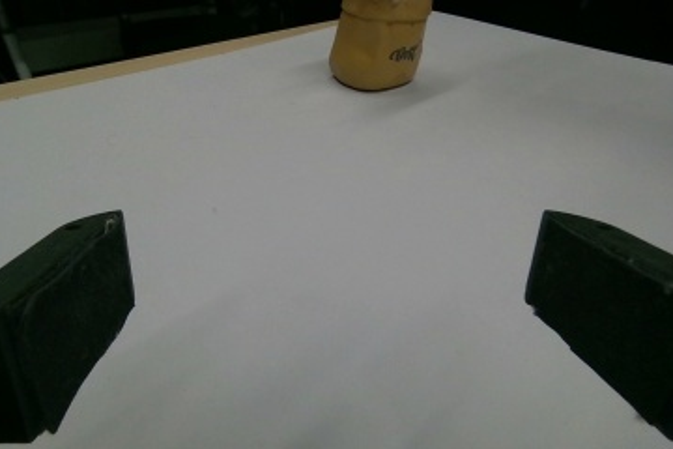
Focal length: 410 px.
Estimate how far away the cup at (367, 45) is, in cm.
35.9
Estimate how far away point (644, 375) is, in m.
0.07
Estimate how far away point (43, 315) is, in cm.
6.2
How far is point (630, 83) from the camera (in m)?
0.42
